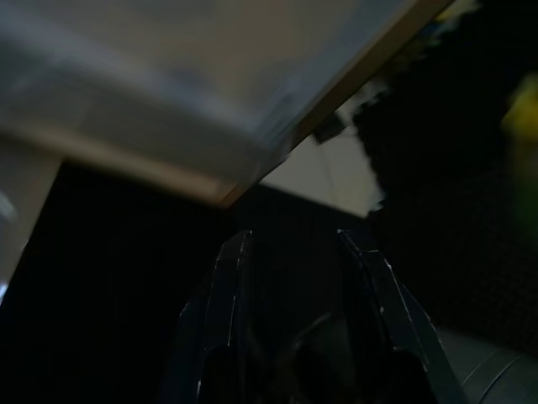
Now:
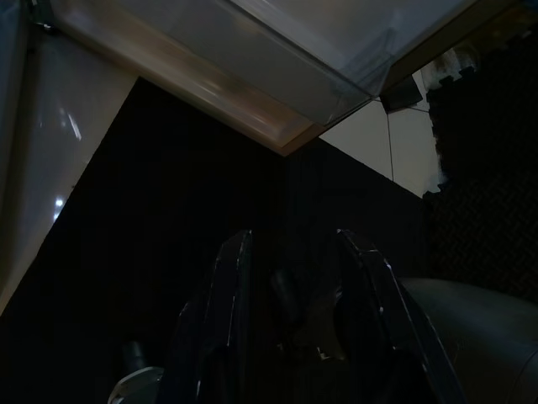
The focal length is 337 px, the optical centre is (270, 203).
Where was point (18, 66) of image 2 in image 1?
out of view
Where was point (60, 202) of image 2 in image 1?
out of view
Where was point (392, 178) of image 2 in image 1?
[335, 205]
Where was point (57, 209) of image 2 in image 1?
out of view
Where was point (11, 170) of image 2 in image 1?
out of view
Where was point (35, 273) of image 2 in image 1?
out of view
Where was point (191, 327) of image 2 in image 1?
on the gripper
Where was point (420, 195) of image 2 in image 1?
[364, 216]
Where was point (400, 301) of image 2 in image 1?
on the gripper
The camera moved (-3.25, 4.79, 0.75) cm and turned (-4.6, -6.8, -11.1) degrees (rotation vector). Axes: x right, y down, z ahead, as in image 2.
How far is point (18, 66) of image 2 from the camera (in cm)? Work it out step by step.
Same point in image 1: out of view, so can't triangulate
Estimated depth ~ 52.6 cm
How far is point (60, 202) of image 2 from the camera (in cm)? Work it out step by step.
Same point in image 1: out of view, so can't triangulate
Estimated depth ~ 58.3 cm
